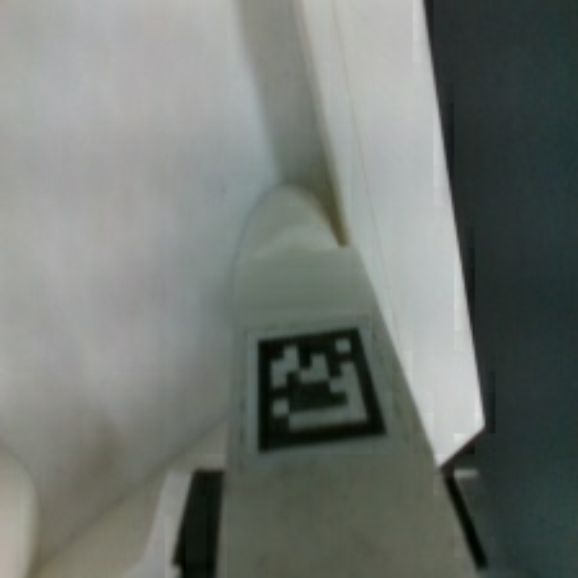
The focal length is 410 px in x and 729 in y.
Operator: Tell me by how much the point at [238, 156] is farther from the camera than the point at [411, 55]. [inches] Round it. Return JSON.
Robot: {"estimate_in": 1}
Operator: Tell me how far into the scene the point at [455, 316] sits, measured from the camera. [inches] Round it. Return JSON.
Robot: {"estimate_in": 5}
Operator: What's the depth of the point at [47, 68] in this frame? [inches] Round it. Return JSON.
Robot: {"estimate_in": 5}
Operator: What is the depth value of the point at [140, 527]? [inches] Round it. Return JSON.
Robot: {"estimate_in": 5}
